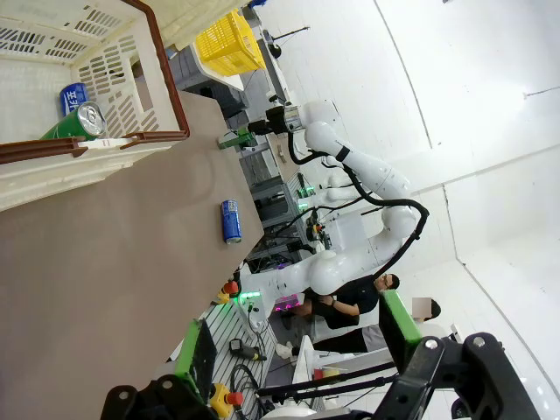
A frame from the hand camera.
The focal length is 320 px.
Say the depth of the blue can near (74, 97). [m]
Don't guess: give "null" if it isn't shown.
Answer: 0.43 m
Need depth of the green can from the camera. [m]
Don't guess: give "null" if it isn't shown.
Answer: 0.33 m
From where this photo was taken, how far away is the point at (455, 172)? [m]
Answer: 4.33 m
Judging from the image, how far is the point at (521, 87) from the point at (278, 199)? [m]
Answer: 4.16 m
